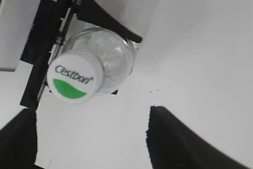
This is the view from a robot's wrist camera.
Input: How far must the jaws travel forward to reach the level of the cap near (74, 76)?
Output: about 3.7 cm
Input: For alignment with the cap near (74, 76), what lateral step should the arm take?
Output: left 1.0 cm
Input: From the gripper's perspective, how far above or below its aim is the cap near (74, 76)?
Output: up 0.8 cm
